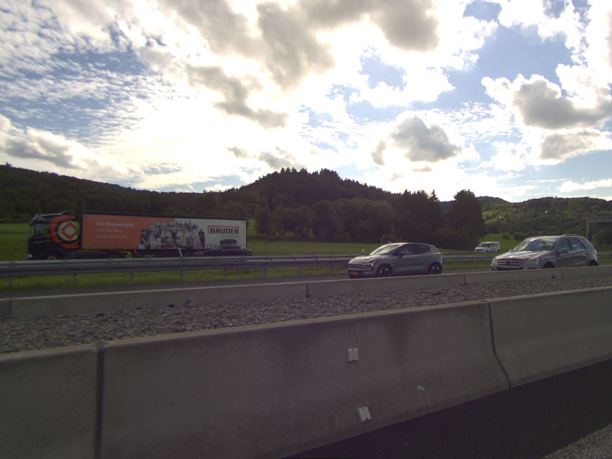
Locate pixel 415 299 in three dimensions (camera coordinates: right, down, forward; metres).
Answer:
(1.49, 0.91, 5.05)

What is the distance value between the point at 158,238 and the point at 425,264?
24404 mm

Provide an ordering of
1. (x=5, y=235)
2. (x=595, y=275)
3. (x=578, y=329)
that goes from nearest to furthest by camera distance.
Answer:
(x=578, y=329) → (x=595, y=275) → (x=5, y=235)

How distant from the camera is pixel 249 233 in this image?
3709cm

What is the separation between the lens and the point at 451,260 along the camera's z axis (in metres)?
15.8

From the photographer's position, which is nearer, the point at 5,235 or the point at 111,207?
the point at 111,207

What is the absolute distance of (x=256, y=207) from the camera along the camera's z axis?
78735mm

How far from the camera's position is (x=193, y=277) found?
1731cm

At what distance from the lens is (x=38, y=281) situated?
47.8 ft

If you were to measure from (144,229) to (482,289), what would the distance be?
3063 centimetres

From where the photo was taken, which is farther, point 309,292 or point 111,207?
point 111,207

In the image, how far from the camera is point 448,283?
6911 mm

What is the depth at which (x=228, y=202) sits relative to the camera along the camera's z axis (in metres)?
71.7

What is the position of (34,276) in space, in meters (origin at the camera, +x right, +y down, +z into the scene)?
(-10.27, 1.73, 14.71)

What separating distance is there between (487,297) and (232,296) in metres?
3.50

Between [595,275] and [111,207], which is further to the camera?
[111,207]

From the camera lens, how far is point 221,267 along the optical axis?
18.1m

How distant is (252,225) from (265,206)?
42.4 m

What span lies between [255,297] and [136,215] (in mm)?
29559

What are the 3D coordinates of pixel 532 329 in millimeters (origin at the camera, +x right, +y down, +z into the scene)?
(2590, 1092, 4193)

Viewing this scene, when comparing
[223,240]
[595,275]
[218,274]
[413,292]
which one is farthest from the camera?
[223,240]

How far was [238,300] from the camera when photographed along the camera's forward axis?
16.4 feet

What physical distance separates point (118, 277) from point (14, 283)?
11.4 ft
